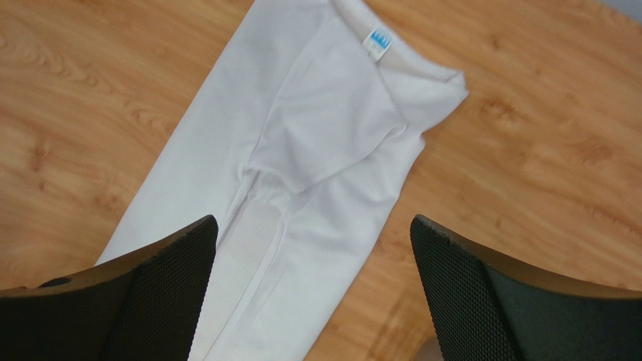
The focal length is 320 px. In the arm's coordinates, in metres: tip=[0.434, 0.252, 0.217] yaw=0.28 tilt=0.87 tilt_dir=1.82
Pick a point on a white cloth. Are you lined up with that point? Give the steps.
White cloth: at (295, 146)
Going straight down, the gripper lands at: (312, 194)
Offset right in the picture ≈ -0.017 m
Offset up in the picture ≈ 0.052 m
Picture right, in the arm's axes = (cos(yaw), sin(yaw)) = (cos(0.28), sin(0.28)) = (0.961, 0.276)
Picture up, in the arm's axes = (-sin(yaw), cos(yaw)) = (-0.276, 0.961)
Move = offset right * picture right + offset up * picture up = -0.017 * (0.961, 0.276) + 0.052 * (-0.276, 0.961) = (-0.031, 0.045) m
New position = tip + move = (0.434, 0.252) + (-0.031, 0.045) = (0.403, 0.297) m
Distance to move = sqrt((-0.031)^2 + 0.045^2) = 0.055 m
Lined up (within 0.02 m)? 0.055 >= 0.02, so no
